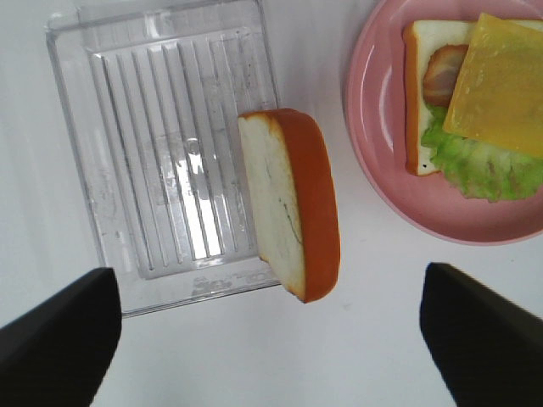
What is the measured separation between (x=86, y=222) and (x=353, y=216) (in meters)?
0.20

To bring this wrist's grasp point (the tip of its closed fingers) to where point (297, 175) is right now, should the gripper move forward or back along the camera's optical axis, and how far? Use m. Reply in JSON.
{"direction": "forward", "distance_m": 0.063}

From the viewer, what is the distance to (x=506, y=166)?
0.989ft

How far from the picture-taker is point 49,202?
0.31 m

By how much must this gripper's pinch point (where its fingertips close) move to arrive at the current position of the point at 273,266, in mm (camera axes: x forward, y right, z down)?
(145, 2, 20)

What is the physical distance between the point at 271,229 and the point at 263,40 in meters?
0.14

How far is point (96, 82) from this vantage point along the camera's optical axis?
30.5cm

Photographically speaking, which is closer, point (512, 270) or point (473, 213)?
point (473, 213)

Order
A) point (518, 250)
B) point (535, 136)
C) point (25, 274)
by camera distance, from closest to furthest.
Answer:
point (535, 136) < point (25, 274) < point (518, 250)

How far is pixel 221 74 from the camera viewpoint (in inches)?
12.16

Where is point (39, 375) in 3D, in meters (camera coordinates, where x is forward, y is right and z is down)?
(0.081, -0.044, 0.037)

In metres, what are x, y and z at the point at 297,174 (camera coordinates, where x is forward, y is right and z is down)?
(0.184, 0.012, -0.005)

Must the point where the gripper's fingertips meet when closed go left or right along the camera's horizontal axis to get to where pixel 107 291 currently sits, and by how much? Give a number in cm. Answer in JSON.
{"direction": "left", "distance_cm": 4.3}

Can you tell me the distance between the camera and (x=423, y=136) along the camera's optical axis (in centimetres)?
29.6

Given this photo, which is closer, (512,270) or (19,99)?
(19,99)

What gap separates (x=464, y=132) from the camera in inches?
11.35

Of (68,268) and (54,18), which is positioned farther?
(68,268)

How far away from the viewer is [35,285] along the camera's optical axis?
1.044ft

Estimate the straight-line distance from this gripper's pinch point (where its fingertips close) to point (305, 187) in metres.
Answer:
0.07

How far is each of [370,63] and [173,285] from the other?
22.3 cm

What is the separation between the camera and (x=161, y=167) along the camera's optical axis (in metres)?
0.31

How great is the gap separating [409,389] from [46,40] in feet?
1.27

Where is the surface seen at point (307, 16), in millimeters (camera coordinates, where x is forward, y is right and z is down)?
(308, 28, -123)

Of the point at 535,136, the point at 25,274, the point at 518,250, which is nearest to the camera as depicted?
the point at 535,136

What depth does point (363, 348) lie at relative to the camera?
1.117ft

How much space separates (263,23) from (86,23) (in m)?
0.13

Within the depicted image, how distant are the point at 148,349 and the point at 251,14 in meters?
0.27
